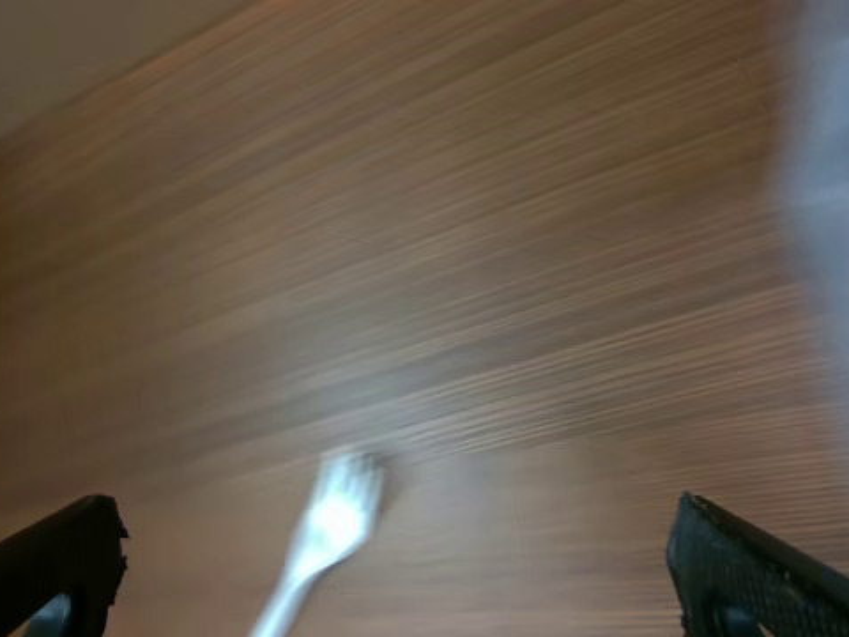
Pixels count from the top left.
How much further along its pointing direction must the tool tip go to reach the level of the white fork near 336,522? approximately 12.7 centimetres
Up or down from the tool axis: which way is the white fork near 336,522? down
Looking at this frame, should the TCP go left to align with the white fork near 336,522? yes
